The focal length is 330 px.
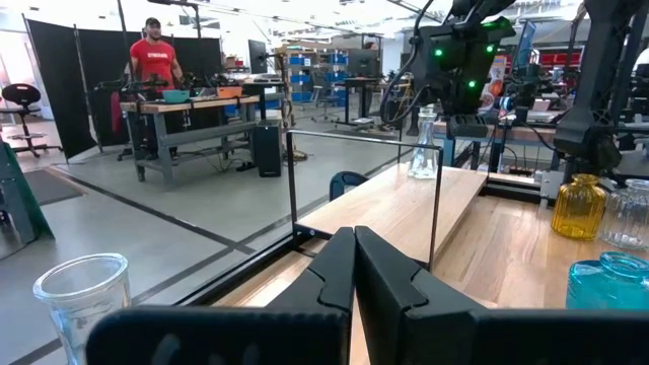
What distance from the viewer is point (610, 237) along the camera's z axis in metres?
0.50

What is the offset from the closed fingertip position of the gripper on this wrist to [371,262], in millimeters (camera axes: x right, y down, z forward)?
(1, -1, -31)

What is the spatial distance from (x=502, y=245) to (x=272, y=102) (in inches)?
196.44

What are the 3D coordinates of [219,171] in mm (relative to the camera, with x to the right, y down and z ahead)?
(-1268, -162, 3883)

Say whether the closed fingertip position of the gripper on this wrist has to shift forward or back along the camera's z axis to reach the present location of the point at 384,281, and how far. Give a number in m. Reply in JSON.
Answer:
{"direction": "back", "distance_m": 0.041}

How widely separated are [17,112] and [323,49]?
4.22 m

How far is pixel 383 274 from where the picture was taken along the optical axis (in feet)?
0.23

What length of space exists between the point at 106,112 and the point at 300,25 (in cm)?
295.8

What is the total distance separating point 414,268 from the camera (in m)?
0.07

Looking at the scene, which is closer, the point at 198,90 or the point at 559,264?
the point at 559,264

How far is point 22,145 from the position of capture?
4.49 metres

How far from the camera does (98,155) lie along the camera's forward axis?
4515mm

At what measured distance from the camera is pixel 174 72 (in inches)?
142.15

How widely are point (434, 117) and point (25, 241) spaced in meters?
2.91

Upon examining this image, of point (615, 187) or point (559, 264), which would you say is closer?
point (559, 264)

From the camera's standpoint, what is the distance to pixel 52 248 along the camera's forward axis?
218.8 centimetres

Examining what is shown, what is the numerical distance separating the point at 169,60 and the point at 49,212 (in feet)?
6.20

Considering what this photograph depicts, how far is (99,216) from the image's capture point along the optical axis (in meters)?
2.70

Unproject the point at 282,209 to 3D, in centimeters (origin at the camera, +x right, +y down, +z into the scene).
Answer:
(-38.2, 20.6, 284.3)

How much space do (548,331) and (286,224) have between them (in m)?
2.56

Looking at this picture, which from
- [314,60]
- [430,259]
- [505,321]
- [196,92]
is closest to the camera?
[505,321]

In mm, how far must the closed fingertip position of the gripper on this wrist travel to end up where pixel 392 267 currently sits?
36

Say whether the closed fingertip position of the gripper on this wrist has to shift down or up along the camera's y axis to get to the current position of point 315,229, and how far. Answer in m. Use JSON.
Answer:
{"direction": "down", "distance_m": 0.043}

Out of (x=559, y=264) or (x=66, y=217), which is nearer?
(x=559, y=264)

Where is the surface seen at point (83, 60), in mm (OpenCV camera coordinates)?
(-3032, -1562, 4049)

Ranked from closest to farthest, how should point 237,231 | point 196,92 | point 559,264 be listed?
point 559,264, point 237,231, point 196,92

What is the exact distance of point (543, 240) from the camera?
0.51 m
